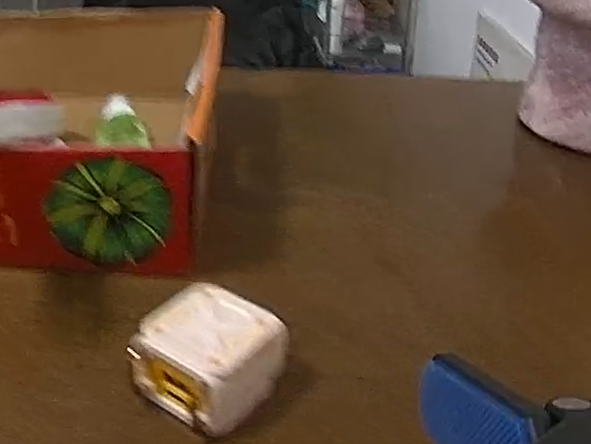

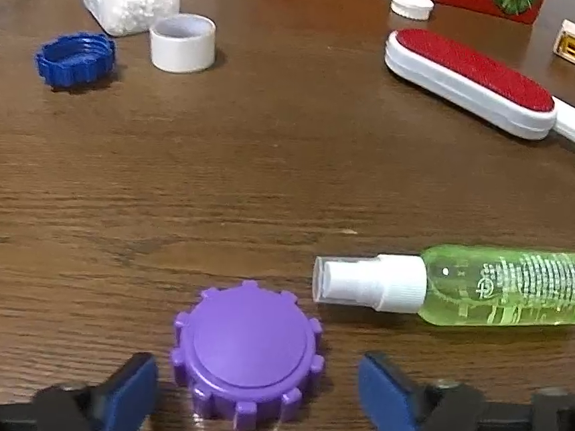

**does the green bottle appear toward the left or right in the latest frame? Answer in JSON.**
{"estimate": "right"}

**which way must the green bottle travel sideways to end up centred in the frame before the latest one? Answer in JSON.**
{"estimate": "right"}

